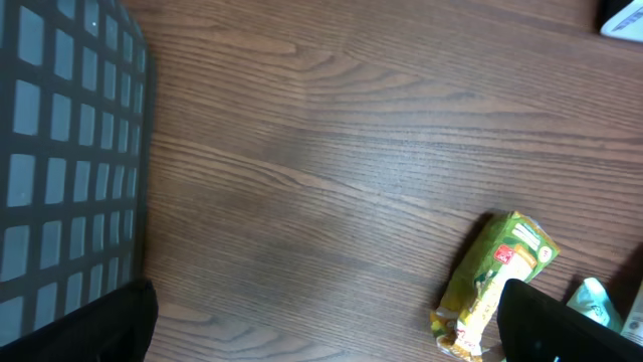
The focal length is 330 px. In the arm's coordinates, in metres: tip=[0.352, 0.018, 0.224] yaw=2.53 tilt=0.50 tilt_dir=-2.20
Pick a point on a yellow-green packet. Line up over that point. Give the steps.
Yellow-green packet: at (512, 250)
Spot straight below the gripper: (318, 226)
Error right in the image ≈ 0.165 m
Error up in the image ≈ -0.014 m
Image right, in the arm's axes = (cos(yaw), sin(yaw)) = (cos(2.53), sin(2.53)) = (-0.819, 0.574)
Image up, in the arm's axes = (-sin(yaw), cos(yaw)) = (-0.574, -0.819)
Move = error right × image right + error up × image up = 0.165 × (-0.819, 0.574) + (-0.014) × (-0.574, -0.819) = (-0.127, 0.106) m
Target = tip + move = (0.352, 0.018) + (-0.127, 0.106) = (0.225, 0.124) m
Length of the move = √((-0.127)² + 0.106²) = 0.165 m
Lined up already (within 0.02 m)? 0.165 ≥ 0.02, so no
